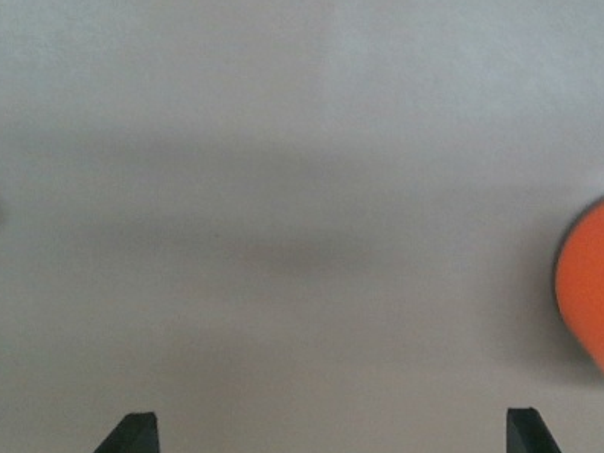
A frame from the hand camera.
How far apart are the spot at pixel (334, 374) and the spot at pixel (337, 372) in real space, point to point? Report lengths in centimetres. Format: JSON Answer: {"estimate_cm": 0.4}
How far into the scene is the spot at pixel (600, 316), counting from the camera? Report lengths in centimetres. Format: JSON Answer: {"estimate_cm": 44.6}
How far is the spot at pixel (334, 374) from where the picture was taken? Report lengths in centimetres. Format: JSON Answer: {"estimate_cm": 64.4}
